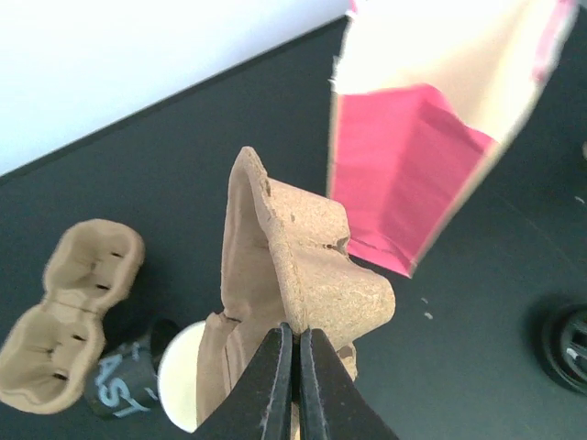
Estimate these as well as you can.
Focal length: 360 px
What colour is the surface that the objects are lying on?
Dark grey, almost black

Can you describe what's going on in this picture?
A dark gripper is holding a tan, moulded piece that looks like cardboard or paper pulp above a dark surface. Around it are a similar tan piece with two hollows, a dark cylinder with pale markings, a round white object, and a pink and cream item. A pale area fills the upper left corner.

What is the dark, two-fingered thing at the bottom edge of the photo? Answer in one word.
Gripper

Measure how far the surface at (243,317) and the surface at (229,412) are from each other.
about 9.4 centimeters

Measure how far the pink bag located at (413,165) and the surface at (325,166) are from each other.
about 25.1 centimeters

